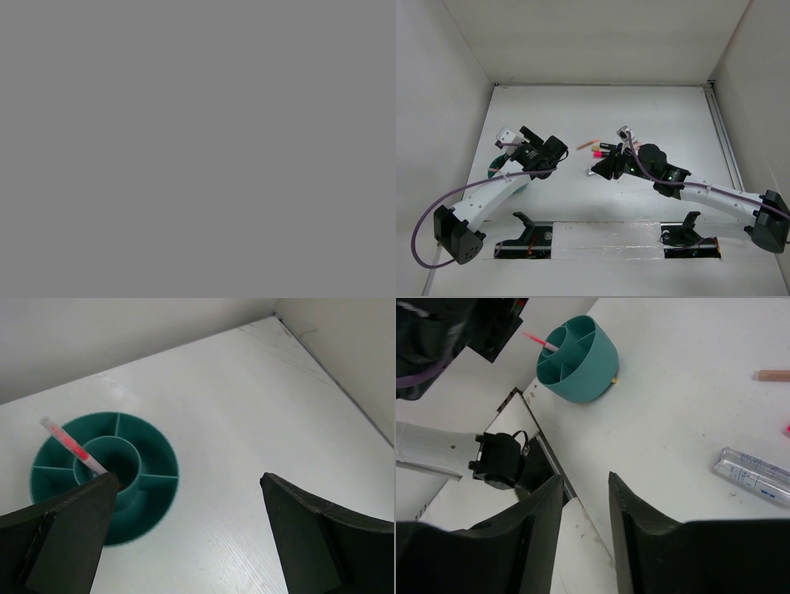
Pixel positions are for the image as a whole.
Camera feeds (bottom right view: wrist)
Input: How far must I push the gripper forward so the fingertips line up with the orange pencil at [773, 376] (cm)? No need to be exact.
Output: 18cm.
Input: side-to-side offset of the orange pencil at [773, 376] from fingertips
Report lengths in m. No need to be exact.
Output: Right: 0.23m.
